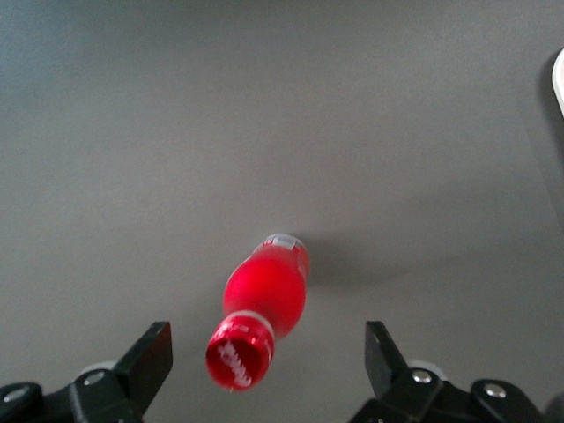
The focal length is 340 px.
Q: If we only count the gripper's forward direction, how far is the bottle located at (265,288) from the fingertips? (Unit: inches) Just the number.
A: 0.8
